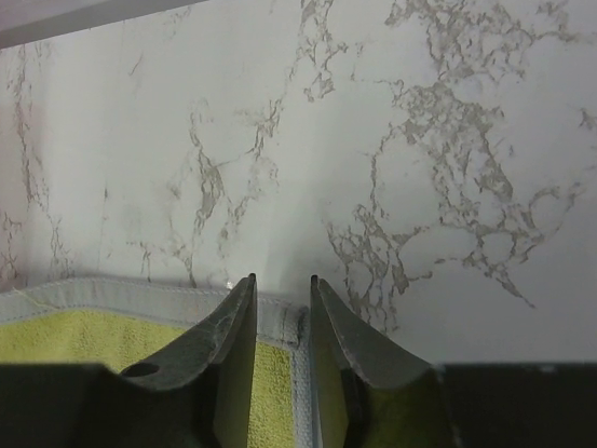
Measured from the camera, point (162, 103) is twenty centimetres away.
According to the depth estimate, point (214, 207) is eighteen centimetres from the camera.
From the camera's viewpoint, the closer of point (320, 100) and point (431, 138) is point (431, 138).
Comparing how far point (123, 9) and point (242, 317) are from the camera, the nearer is point (242, 317).
